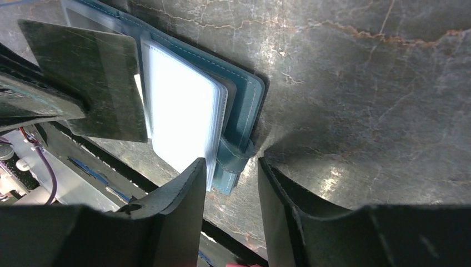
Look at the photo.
- how far the card holder at (x=236, y=152) from gripper fingers
Answer in mm.
= 12
